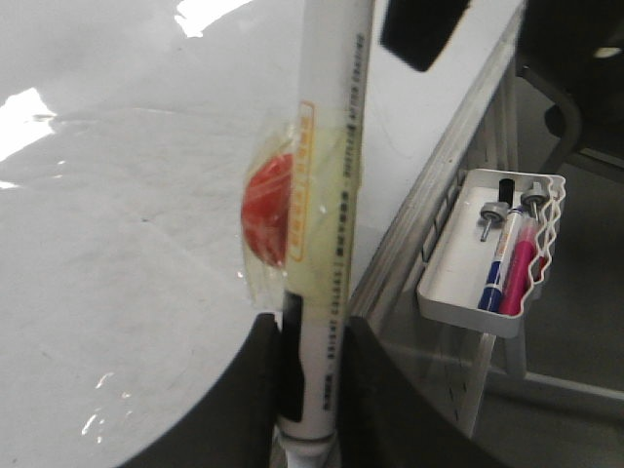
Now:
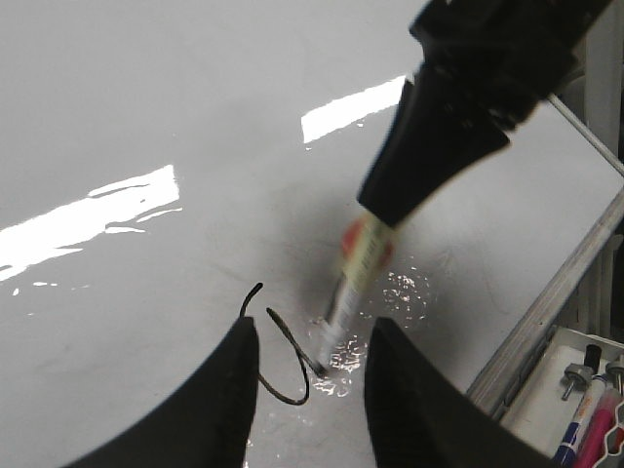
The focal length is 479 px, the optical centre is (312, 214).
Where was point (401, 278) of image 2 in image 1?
hidden
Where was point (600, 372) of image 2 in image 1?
[515, 205]
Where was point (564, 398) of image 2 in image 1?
[482, 239]
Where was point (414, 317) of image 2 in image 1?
hidden
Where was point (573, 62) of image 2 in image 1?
moved
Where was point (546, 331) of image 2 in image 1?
[456, 170]
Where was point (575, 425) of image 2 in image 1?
[497, 264]
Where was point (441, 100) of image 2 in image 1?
moved
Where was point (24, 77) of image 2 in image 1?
out of view
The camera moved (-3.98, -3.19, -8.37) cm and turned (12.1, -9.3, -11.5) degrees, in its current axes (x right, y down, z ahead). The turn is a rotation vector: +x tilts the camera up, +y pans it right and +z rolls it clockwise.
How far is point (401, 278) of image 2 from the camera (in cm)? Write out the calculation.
In image 1: hidden, so can't triangulate
Estimated depth ≈ 34.4 cm
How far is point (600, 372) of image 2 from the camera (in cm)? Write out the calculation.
In image 1: (515, 205)
Lens distortion: small
Corrected for the turn = (515, 205) rotated by (-12.1, 9.3, 11.5) degrees = (608, 365)
Shift in x = 608 - 600 = 8 px, too small to triangulate
Estimated depth ≈ 53.5 cm
